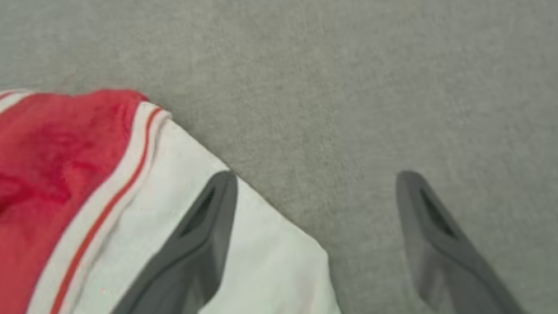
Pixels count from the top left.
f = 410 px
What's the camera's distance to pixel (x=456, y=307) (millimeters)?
69 millimeters
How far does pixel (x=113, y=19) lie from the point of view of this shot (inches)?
10.0 inches
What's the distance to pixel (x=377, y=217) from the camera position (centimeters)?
17.1 centimeters
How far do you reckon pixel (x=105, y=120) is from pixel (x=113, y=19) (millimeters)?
88 millimeters
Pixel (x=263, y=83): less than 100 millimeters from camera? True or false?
false
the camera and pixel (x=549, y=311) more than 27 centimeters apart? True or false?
false
